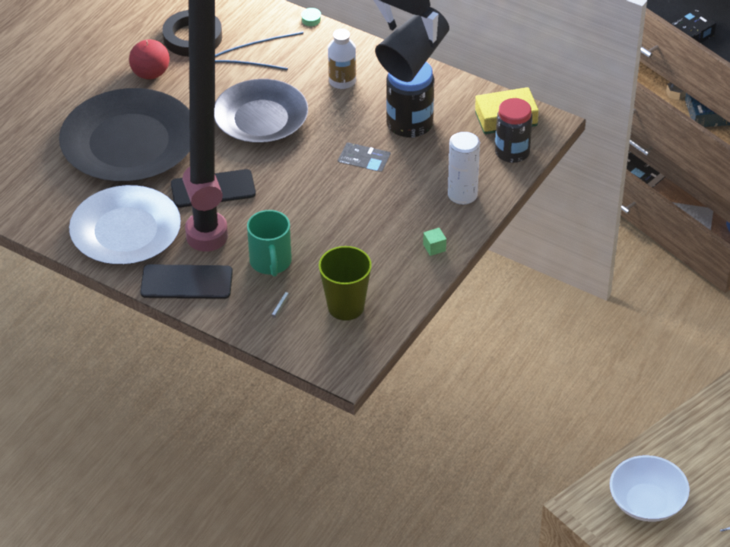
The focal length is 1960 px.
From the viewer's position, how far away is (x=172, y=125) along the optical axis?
3636 mm

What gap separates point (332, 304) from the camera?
10.770 ft

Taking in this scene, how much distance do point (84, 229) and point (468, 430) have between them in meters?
0.97

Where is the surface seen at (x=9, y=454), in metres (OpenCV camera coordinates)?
(-0.717, 0.366, 3.960)

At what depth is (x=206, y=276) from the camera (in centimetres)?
337.0

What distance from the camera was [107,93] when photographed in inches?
144.89

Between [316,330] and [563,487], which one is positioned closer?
[316,330]

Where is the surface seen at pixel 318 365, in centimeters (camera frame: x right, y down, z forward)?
(-7.7, 15.1, 324.1)

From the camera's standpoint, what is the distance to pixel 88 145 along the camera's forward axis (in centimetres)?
360.6

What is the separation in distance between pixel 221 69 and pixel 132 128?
9.13 inches

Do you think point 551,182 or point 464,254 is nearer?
point 464,254

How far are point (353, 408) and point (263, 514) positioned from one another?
73.1 cm

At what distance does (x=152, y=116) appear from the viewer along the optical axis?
12.004ft

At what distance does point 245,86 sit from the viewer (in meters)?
3.69

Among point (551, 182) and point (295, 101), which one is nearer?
point (295, 101)

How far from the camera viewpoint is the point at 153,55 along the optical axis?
145.26 inches

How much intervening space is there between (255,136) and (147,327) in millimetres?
733
